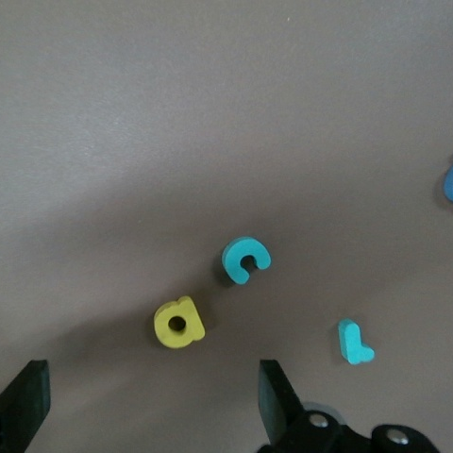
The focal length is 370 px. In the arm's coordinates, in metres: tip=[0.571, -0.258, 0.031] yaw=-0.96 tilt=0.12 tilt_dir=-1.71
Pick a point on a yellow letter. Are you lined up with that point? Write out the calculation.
Yellow letter: at (177, 323)
Going straight down, the gripper lands at: (152, 330)
Error right in the image ≈ 0.015 m
Error up in the image ≈ 0.004 m
Image right, in the arm's axes = (cos(yaw), sin(yaw)) = (cos(-0.96), sin(-0.96)) = (0.574, -0.819)
Image up, in the arm's axes = (-sin(yaw), cos(yaw)) = (0.819, 0.574)
Move = error right × image right + error up × image up = 0.015 × (0.574, -0.819) + 0.004 × (0.819, 0.574) = (0.012, -0.010) m
Goal = tip + move = (0.571, -0.258) + (0.012, -0.010) = (0.583, -0.268) m
Distance to move = √(0.012² + (-0.010)²) = 0.016 m
Lined up (within 0.02 m)? 0.016 < 0.02, so yes
